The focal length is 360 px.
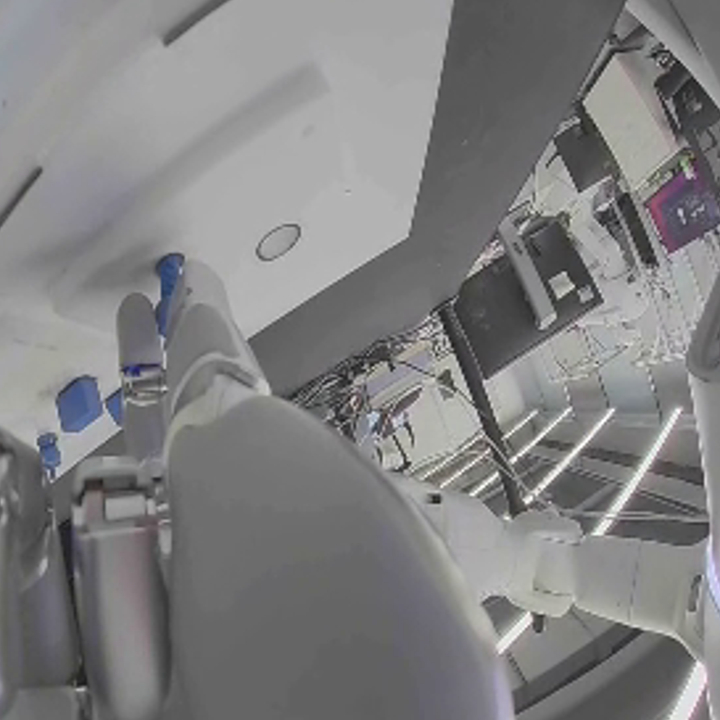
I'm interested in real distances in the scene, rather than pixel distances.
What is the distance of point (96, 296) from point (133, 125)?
0.065 meters

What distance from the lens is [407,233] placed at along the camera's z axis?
26.1cm

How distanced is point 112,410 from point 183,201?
0.437ft

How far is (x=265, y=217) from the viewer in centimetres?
14.1

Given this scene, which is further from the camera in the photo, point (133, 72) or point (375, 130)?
point (375, 130)

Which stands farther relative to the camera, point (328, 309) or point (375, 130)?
point (328, 309)

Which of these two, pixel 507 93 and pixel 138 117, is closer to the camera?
pixel 138 117

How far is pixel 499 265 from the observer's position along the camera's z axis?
1.319m

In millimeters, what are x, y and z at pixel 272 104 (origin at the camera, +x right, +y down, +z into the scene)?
(-23, -63, 97)

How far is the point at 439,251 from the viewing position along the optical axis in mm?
349

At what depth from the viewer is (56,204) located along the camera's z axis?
0.235ft

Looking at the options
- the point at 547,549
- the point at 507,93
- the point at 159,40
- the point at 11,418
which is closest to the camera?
the point at 159,40

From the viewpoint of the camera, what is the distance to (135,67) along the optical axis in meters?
0.059

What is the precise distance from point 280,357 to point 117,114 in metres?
0.308

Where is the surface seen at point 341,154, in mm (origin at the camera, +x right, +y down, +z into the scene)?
(-5, -67, 138)

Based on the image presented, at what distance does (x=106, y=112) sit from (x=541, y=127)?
0.261 m

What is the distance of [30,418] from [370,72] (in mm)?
211

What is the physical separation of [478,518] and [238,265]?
340 mm

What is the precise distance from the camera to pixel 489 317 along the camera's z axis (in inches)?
51.40

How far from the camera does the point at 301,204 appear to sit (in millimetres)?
150

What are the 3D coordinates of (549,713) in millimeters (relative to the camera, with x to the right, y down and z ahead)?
(1868, 2372, 2371)

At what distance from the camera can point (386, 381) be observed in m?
0.903

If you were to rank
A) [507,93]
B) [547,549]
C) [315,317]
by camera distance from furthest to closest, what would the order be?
[547,549], [315,317], [507,93]
